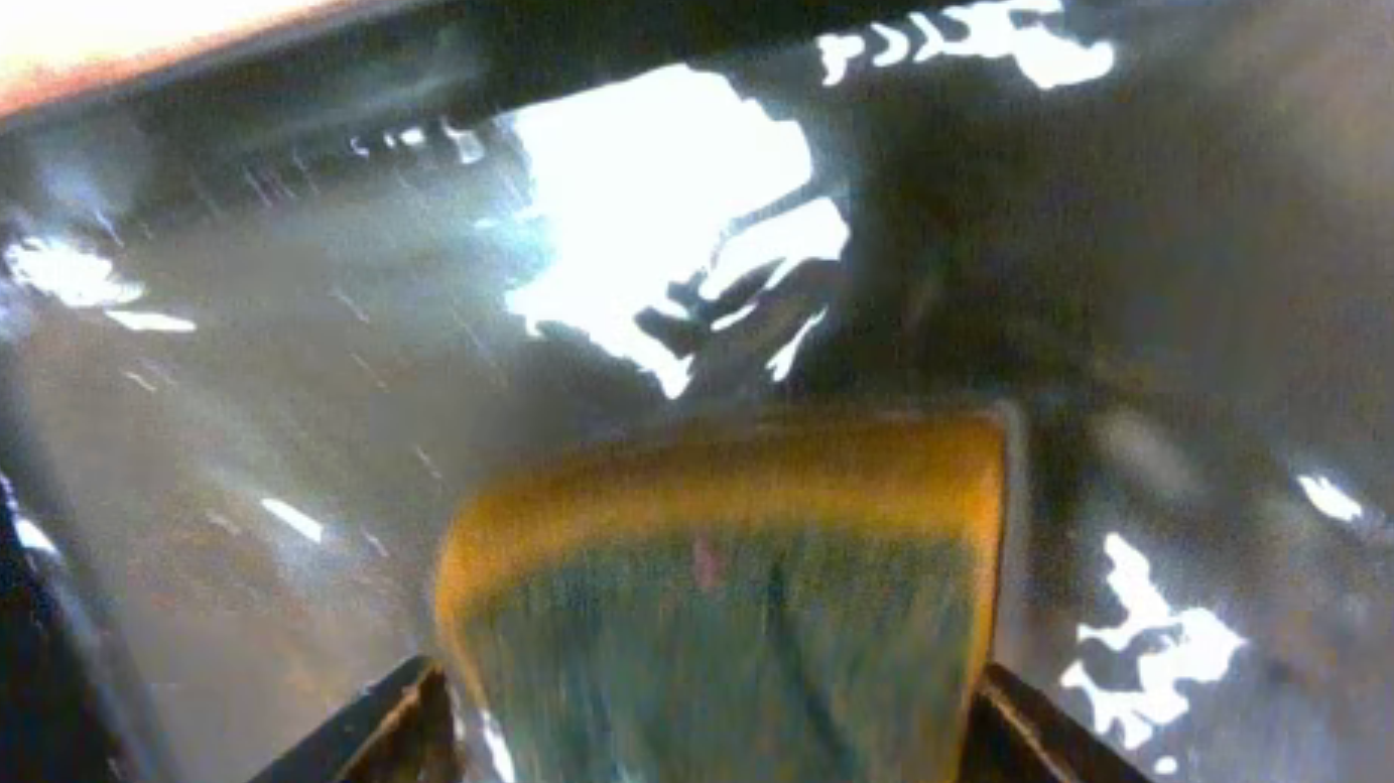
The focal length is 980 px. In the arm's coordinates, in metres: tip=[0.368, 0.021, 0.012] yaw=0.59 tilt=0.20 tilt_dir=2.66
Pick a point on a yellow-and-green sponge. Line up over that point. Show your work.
Yellow-and-green sponge: pixel (724, 581)
Where the gripper would land: (696, 712)
Gap right in the image ≈ 0.003 m
Gap up in the image ≈ 0.019 m
Image right, in the arm's axes = (cos(yaw), sin(yaw)) = (cos(0.59), sin(0.59)) = (0.831, 0.556)
Image up, in the arm's axes = (-sin(yaw), cos(yaw)) = (-0.556, 0.831)
Move = gap right × image right + gap up × image up = 0.003 × (0.831, 0.556) + 0.019 × (-0.556, 0.831) = (-0.008, 0.017) m
Goal = tip + move = (0.368, 0.021) + (-0.008, 0.017) = (0.360, 0.038) m
Length of the move = √((-0.008)² + 0.017²) = 0.019 m
Lined up before moving (within 0.02 m)? 0.019 < 0.02, so yes
